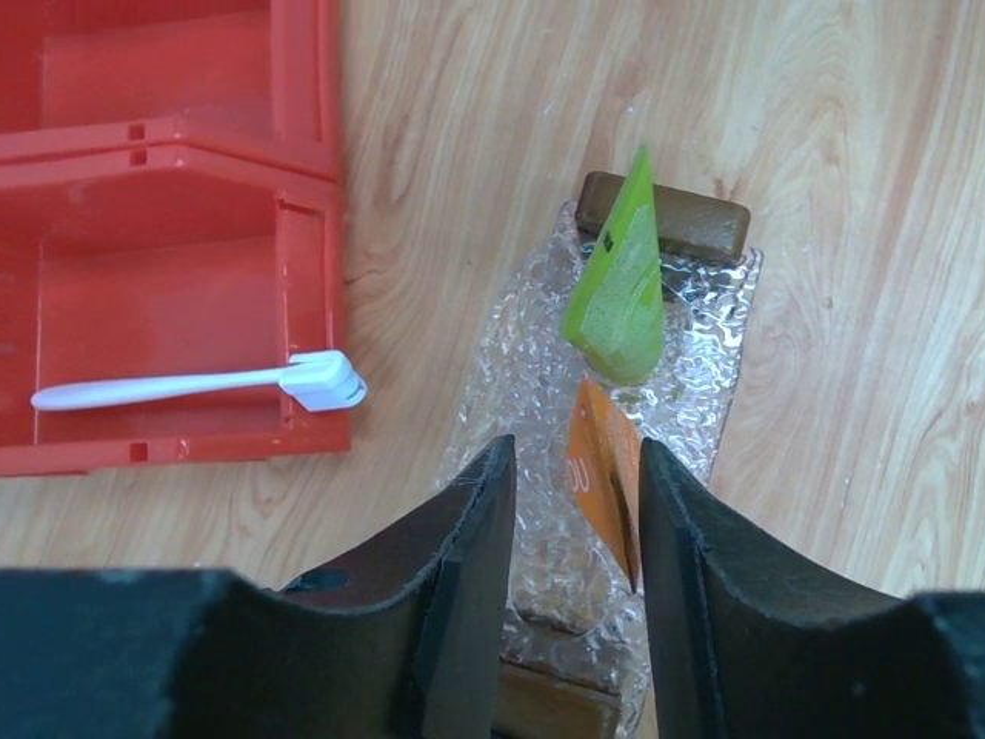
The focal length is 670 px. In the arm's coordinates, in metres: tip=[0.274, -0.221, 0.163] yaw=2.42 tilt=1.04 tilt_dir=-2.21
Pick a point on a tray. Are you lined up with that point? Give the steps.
Tray: pixel (165, 316)
Going straight down, the gripper lands at: (622, 463)
Error right in the image ≈ -0.225 m
Error up in the image ≈ 0.068 m
Image right, in the arm's axes = (cos(yaw), sin(yaw)) = (cos(2.42), sin(2.42)) = (-0.751, 0.661)
Image up, in the arm's axes = (-sin(yaw), cos(yaw)) = (-0.661, -0.751)
Move = error right × image right + error up × image up = -0.225 × (-0.751, 0.661) + 0.068 × (-0.661, -0.751) = (0.124, -0.200) m
Goal = tip + move = (0.274, -0.221) + (0.124, -0.200) = (0.398, -0.421) m
Distance to move = √(0.124² + (-0.200)²) = 0.235 m
Lined up (within 0.02 m)? 0.235 ≥ 0.02, so no
